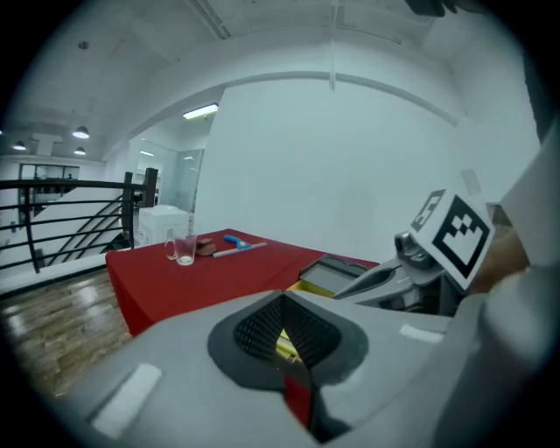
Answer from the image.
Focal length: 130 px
Q1. Point to a white box. (Use 'not visible' if it's out of view.)
A1. (x=161, y=222)

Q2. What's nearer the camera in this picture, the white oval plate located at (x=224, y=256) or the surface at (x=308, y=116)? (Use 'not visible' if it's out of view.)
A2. not visible

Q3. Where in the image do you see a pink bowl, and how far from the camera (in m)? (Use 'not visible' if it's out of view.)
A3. not visible

